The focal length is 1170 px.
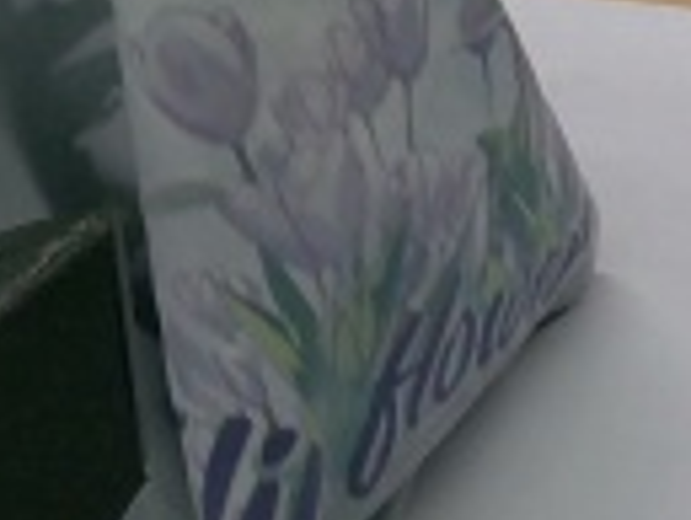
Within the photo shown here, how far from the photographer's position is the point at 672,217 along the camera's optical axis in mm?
365

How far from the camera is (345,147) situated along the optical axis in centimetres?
23.2

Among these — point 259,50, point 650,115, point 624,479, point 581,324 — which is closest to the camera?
point 259,50

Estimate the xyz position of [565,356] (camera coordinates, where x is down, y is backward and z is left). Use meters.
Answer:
(0.027, -0.318, -0.061)

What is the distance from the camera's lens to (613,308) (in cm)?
33.2

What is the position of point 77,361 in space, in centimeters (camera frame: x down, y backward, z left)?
(0.7, -9.0, 1.8)

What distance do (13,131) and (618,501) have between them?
15.2cm

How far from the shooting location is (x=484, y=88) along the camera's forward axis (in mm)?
263

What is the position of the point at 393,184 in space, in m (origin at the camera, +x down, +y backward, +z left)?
(-0.015, -0.242, -0.011)

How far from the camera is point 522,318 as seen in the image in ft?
0.94

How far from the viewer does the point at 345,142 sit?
23.2 centimetres

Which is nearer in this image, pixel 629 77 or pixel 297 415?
pixel 297 415

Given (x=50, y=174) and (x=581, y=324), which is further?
(x=581, y=324)

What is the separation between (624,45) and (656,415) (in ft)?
0.78

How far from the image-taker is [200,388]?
214 millimetres

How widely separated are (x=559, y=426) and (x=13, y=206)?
0.469 feet

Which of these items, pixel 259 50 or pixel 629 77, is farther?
pixel 629 77

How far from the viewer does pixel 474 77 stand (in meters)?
0.26

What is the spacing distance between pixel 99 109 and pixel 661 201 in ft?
0.71

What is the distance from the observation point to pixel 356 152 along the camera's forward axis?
0.769 feet

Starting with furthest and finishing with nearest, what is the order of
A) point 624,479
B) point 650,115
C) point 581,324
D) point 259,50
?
point 650,115, point 581,324, point 624,479, point 259,50

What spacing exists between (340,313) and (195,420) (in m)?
0.04

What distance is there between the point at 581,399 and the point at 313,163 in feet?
0.38
